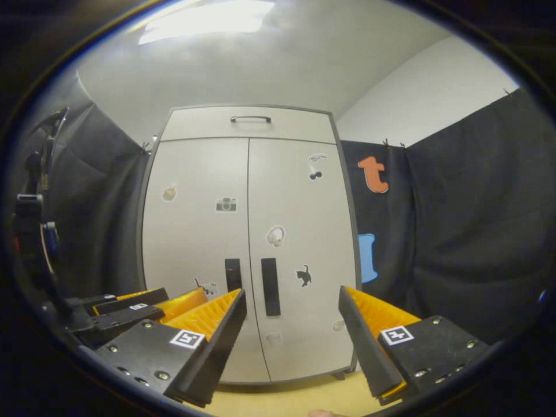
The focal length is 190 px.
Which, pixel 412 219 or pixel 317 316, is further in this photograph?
pixel 412 219

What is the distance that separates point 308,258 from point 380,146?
99.4 centimetres

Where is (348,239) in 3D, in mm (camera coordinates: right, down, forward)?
(159, 79, 388)

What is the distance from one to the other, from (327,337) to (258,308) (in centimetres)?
18.7

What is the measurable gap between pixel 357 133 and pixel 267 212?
1898 millimetres

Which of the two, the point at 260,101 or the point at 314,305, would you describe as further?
the point at 260,101

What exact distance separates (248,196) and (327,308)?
1.076 feet

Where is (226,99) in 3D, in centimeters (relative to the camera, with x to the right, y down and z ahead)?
(-62.6, -145.2, 175.9)

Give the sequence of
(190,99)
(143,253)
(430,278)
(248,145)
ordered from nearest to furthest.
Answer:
(143,253)
(248,145)
(430,278)
(190,99)

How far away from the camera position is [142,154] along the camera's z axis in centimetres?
67.2

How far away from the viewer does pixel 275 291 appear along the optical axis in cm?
30.8

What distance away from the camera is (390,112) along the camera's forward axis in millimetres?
1287

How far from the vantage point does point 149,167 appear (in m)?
0.353

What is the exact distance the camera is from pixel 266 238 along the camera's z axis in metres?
0.363

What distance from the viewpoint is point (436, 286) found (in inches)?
22.20

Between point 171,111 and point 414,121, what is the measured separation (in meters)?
1.602

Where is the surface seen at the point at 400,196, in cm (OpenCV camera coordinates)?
(65.0, -8.0, 82.6)

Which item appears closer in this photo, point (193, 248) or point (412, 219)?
point (193, 248)

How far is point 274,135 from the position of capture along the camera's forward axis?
449mm

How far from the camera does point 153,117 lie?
5.622ft

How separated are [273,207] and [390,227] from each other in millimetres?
690

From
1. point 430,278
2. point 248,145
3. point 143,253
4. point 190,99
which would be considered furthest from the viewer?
point 190,99

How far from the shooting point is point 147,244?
0.310m
